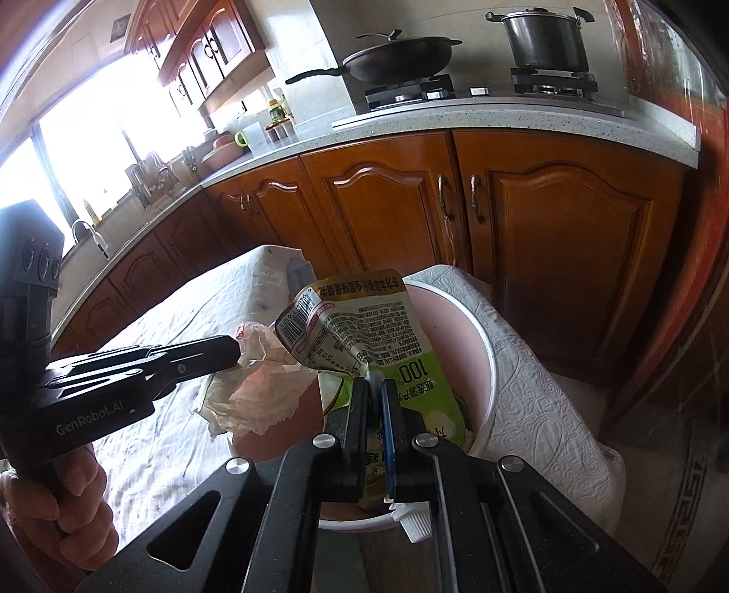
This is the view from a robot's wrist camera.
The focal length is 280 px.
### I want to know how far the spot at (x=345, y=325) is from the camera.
13.5 centimetres

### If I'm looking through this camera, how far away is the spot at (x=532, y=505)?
5.2 centimetres

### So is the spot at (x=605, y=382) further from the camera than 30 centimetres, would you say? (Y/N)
Y

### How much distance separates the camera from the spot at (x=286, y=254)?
50.3 centimetres

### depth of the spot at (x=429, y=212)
61.6 centimetres

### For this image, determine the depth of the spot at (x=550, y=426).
31.0 centimetres

